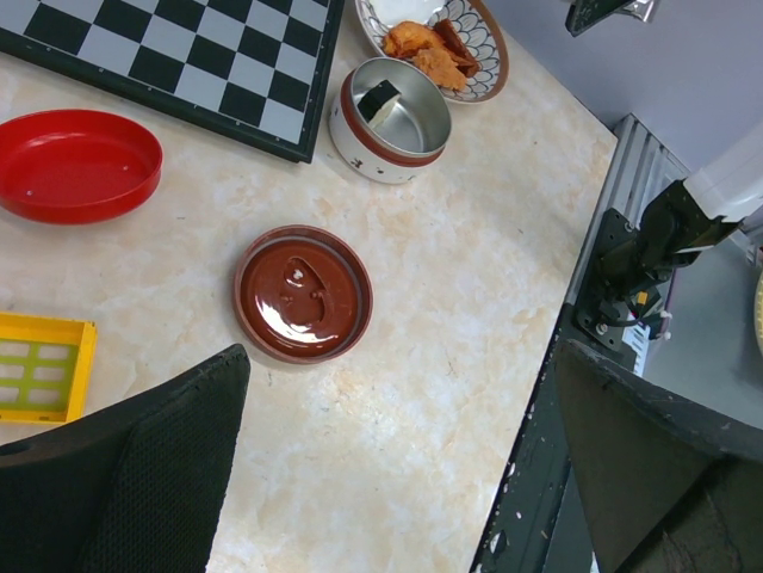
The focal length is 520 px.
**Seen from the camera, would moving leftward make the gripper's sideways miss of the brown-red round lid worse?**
no

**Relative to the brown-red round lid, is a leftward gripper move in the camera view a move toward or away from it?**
toward

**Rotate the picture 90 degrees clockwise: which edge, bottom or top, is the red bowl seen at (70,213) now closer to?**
top

